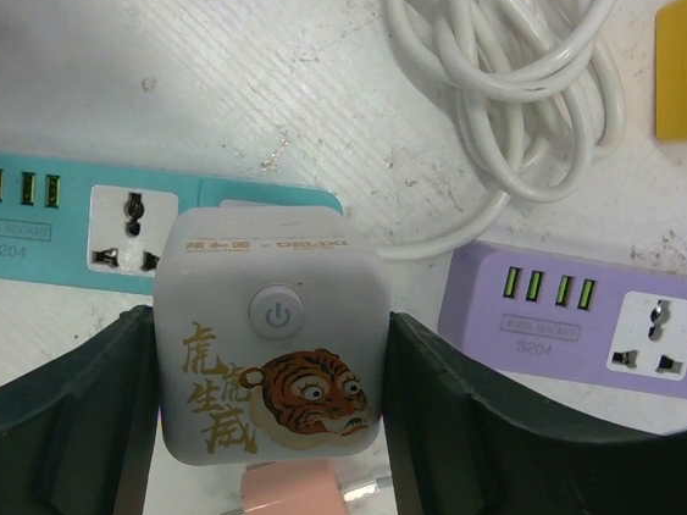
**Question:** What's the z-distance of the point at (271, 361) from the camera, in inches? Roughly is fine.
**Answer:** 5

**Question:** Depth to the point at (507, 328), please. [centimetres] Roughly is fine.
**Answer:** 22

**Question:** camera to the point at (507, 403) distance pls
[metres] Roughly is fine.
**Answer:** 0.08

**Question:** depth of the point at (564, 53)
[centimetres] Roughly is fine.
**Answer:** 19

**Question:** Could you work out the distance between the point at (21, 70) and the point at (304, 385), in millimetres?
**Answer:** 189

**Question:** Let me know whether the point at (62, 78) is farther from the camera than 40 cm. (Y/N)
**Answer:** N

